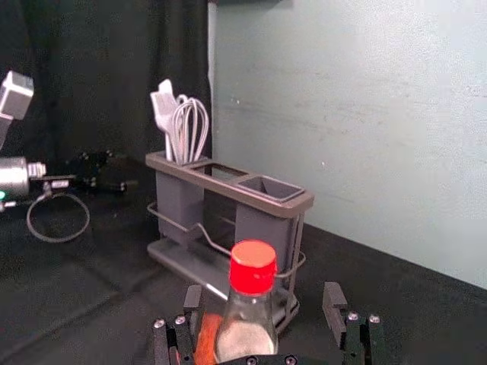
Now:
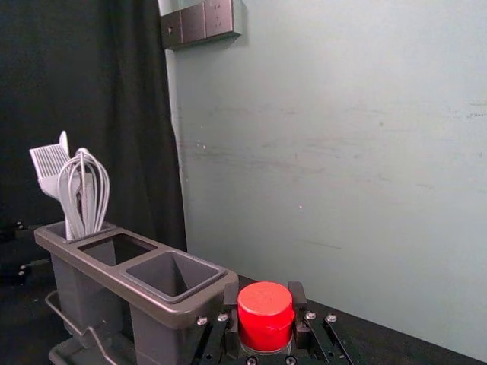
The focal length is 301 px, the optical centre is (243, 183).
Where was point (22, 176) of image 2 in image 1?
[77, 114]
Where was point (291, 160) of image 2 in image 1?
[319, 121]
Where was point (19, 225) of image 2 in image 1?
[109, 153]
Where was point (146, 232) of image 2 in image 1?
hidden
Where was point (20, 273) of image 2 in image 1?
[122, 189]
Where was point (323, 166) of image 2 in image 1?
[349, 129]
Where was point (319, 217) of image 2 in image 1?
[338, 173]
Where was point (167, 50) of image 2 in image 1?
[210, 3]
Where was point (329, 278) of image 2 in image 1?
[339, 226]
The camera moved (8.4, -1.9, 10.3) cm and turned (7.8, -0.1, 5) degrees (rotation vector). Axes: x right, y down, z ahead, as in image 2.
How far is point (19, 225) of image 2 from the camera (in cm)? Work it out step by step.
In image 1: (109, 153)
Lens distortion: small
Corrected for the turn = (109, 153) rotated by (-7.8, 0.1, -5) degrees = (110, 206)
Disparity in x = 110 - 19 = 91 px
Pixels from centre = 110 - 243 = -133 px
Depth = (focal length × move right - pixels from centre × move ahead) / disparity = (301 × 8.4 - (-133) × 10.3) / 91 = (2528.4 - (-1369.9)) / 91 = 3898.3 / 91 = 42.8 cm
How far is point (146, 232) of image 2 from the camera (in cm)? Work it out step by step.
In image 1: hidden, so can't triangulate
Depth by eye ≈ 96.6 cm
